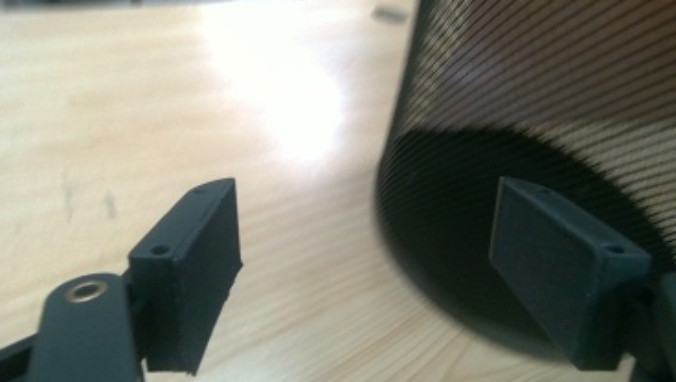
What's the camera depth reading for the point at (291, 254)? Reply in plain English. Depth: 22.8 cm.
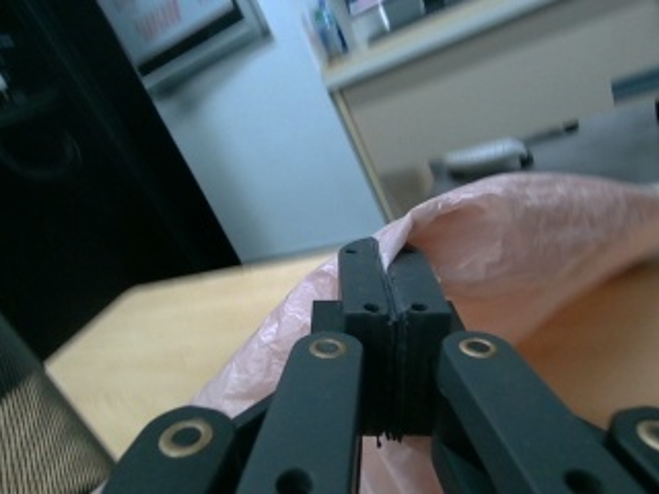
What's the camera depth reading for the point at (421, 71)? Reply in plain English. Depth: 138.9 cm.
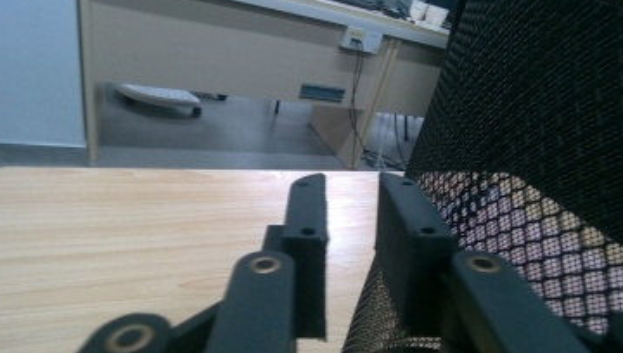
What's the camera depth reading for the point at (80, 132)? Reply in plain English. Depth: 134.8 cm.
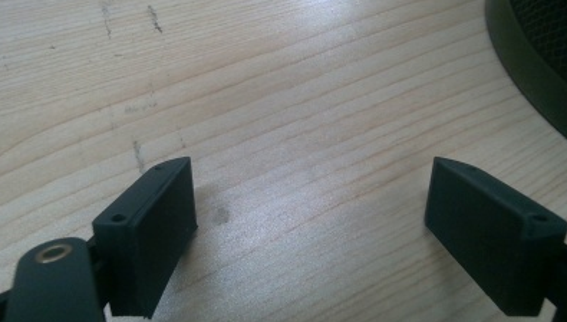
What's the camera depth reading for the point at (167, 227)? Reply in plain English. Depth: 7.4 cm.
